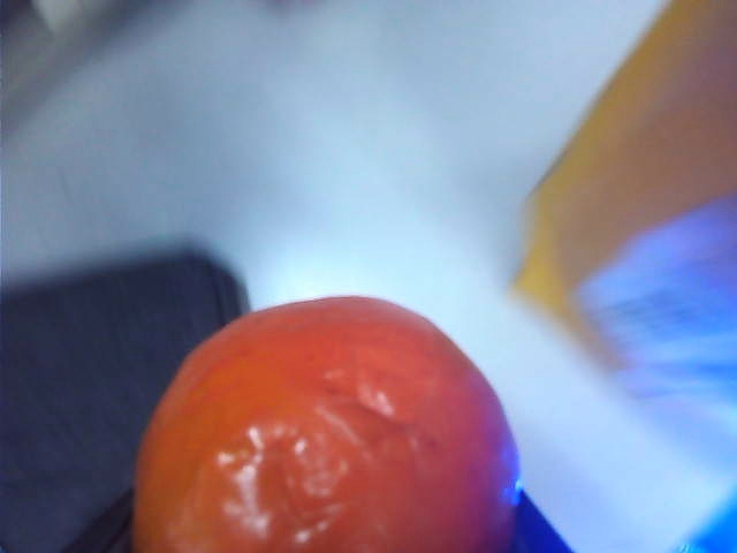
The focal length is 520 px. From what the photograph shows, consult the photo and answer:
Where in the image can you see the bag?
(645, 195)

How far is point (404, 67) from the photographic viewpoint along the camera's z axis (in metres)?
0.291

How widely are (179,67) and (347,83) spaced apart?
0.327 ft

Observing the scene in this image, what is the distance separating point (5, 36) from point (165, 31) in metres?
0.082

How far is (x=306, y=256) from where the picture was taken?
28.2 centimetres

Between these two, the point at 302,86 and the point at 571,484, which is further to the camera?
the point at 302,86

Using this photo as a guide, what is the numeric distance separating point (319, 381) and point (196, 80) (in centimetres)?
26.8

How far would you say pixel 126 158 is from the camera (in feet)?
0.985

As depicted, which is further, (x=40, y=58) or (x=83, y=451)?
(x=40, y=58)

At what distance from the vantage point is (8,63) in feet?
0.932

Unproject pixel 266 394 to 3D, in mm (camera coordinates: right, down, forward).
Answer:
(-19, 19, 87)

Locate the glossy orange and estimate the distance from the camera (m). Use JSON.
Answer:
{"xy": [328, 432], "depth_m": 0.084}

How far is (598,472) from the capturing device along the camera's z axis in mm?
252

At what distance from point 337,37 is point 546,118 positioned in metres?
0.125

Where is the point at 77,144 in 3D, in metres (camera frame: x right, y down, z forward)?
(-0.174, -0.077, 0.304)

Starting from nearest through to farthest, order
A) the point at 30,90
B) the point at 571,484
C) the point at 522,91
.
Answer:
the point at 571,484 < the point at 522,91 < the point at 30,90

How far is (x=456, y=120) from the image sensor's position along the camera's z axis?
284mm

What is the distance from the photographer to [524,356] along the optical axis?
0.263 m

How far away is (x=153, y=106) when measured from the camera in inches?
11.93
